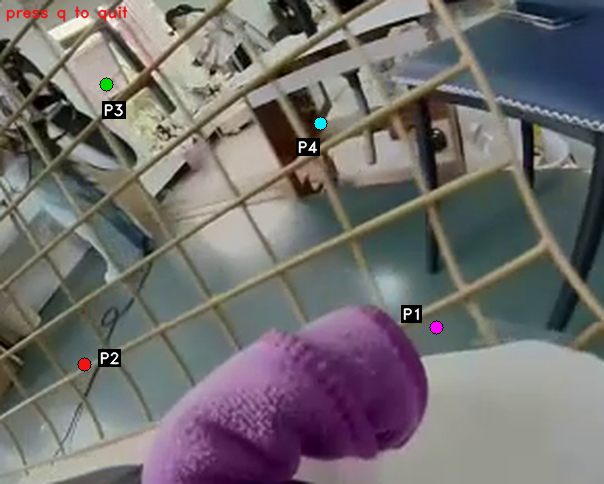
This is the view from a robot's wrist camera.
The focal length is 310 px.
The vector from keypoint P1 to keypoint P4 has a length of 0.94 m.
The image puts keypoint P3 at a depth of 2.84 m.
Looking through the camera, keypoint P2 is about 0.96 m away.
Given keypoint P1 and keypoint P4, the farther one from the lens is keypoint P4.
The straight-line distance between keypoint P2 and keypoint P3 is 3.12 m.
